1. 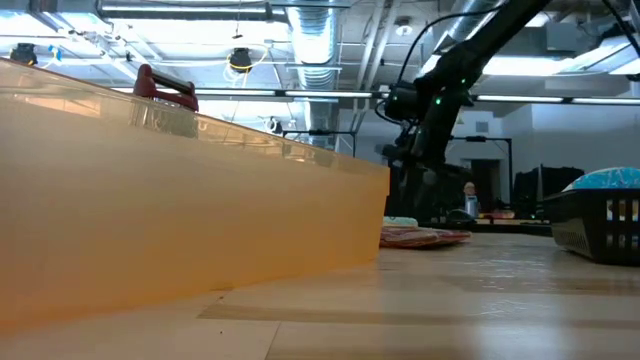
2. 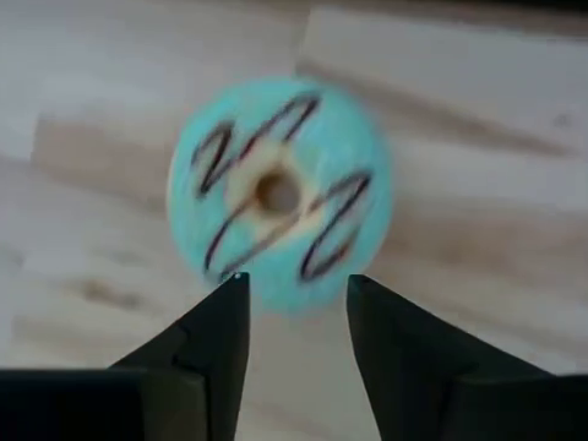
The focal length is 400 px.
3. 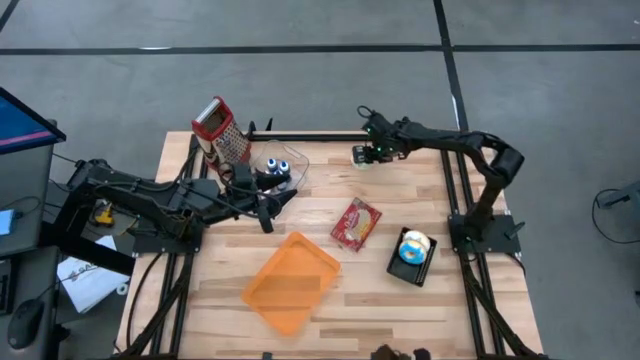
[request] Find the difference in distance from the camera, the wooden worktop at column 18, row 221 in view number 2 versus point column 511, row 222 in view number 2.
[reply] 1.3 inches.
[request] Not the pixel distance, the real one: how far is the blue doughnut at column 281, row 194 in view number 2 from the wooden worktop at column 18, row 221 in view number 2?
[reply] 5.4 inches.
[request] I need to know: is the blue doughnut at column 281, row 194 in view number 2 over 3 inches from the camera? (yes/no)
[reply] Yes.
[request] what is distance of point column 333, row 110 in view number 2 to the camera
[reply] 5.3 inches.
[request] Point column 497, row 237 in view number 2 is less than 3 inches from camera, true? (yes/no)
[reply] No.
